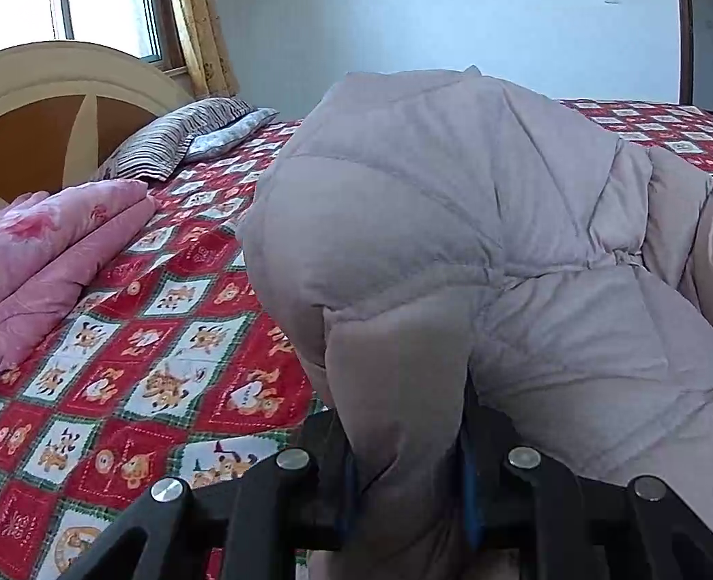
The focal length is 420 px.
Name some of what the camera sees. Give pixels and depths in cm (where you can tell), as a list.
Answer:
- striped pillow [181,139]: 110.1 cm
- round headboard [31,113]
- folded pink blanket [25,276]

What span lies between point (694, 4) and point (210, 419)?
14.785ft

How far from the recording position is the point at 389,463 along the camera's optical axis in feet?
0.29

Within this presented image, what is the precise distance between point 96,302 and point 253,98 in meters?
2.04

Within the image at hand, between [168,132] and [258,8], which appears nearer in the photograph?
[168,132]

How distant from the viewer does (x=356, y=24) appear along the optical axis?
6.161ft

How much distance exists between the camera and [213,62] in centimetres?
155.1

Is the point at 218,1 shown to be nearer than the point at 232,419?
No

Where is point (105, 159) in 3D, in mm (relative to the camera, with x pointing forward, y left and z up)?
(1146, 830, 405)

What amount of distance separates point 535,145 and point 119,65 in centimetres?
150.0

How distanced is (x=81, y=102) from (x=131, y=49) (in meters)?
0.61

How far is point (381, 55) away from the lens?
1.95 metres

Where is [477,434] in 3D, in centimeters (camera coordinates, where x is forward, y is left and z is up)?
(8.6, -2.6, -3.2)

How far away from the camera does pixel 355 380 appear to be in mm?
94

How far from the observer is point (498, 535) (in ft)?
0.20

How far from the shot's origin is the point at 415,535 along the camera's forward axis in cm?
8.5

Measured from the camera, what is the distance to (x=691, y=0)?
85.38 inches

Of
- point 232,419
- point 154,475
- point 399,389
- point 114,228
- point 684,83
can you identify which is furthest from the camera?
point 684,83
